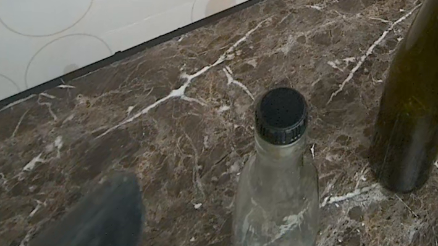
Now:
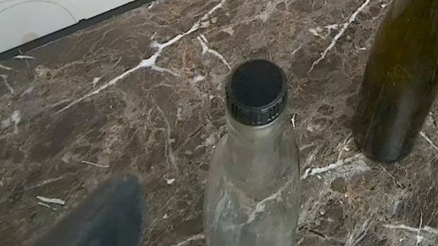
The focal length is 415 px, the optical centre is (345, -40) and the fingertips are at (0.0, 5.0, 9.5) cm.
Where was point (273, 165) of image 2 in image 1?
[296, 185]
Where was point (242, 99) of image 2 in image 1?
[268, 119]
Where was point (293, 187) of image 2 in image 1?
[313, 212]
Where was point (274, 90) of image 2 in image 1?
[298, 113]
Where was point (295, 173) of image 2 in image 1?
[315, 199]
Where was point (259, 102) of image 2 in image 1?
[284, 123]
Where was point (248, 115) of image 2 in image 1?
[274, 135]
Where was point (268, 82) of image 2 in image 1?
[292, 105]
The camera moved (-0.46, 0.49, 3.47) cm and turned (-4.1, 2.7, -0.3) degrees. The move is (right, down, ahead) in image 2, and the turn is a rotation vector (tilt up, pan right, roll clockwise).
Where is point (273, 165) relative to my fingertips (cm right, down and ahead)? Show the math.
Match in image 1: (296, 185)
Lens distortion: small, but non-square pixels can throw off triangulation
Estimated depth ~ 21.5 cm
Right of the camera ~ -3.7 cm
Down from the camera ~ 10.0 cm
Offset = (right, down, depth) - fingertips = (-3.7, 10.0, 21.5) - (0.0, 5.0, 9.5) = (-3.7, 5.0, 12.0) cm
Between the fingers? no
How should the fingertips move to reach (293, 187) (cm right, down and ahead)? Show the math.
Match in image 1: (313, 212)
Lens distortion: small, but non-square pixels can throw off triangulation
Estimated depth ~ 24.1 cm
Right of the camera ~ -3.0 cm
Down from the camera ~ 12.4 cm
Offset = (right, down, depth) - fingertips = (-3.0, 12.4, 24.1) - (0.0, 5.0, 9.5) = (-3.0, 7.4, 14.6) cm
Between the fingers? no
